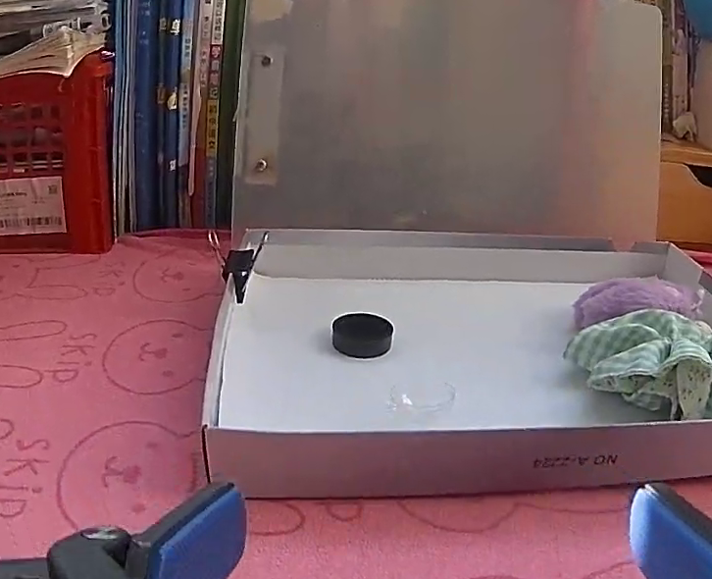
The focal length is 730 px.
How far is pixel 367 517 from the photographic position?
28.3 cm

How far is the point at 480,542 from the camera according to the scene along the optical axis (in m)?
0.272

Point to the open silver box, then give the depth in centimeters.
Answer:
(521, 464), 28.6 centimeters

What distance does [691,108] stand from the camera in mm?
603

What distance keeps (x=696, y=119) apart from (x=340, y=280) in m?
0.361

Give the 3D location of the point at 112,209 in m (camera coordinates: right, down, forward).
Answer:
(-0.183, -0.061, 0.528)

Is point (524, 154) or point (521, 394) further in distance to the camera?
point (524, 154)

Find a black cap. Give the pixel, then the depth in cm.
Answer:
(364, 334), 40.0 cm

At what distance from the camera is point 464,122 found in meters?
0.523

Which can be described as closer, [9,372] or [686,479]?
[686,479]

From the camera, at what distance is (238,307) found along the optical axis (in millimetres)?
435

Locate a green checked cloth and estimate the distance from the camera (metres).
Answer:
[678,361], 0.297 metres

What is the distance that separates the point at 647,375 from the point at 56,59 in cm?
36.4

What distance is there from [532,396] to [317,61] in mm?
287

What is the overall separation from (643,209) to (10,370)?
45.1 cm

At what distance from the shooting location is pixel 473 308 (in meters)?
0.454

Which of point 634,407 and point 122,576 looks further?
point 634,407

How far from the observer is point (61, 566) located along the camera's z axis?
86mm

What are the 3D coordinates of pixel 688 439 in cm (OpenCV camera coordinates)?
(14.2, 6.4, 28.7)

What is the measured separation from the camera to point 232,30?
1.691 ft
